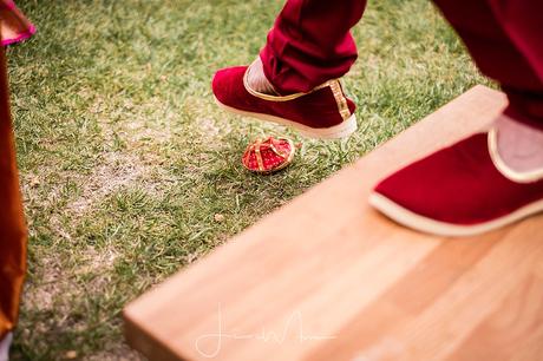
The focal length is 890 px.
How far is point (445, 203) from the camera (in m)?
1.337
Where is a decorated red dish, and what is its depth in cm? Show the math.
Position in the image: (268, 155)
Edges: (242, 162), (295, 148)
Span in the image = sqrt((295 - 242)^2 + (162 - 148)^2) = 55 px
Actual span ≈ 10.9 cm
Distance from the camera = focal length * actual span / span in the image = 890 * 10.9 / 55 = 176.4 cm
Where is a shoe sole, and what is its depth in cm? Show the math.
Position in the image: (301, 128)
Edges: (215, 102), (353, 132)
Span in the image = sqrt((353 - 215)^2 + (132 - 102)^2) = 141 px
Actual span ≈ 26.1 cm
Distance from the camera = focal length * actual span / span in the image = 890 * 26.1 / 141 = 164.7 cm
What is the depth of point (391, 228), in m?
1.373
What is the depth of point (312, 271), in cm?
132.1
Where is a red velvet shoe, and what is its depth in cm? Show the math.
Position in the image: (288, 107)
Edges: (213, 87), (355, 120)
Span in the image = sqrt((355 - 213)^2 + (120 - 87)^2) = 146 px
Actual span ≈ 27.0 cm
Distance from the camera = focal length * actual span / span in the image = 890 * 27.0 / 146 = 164.6 cm
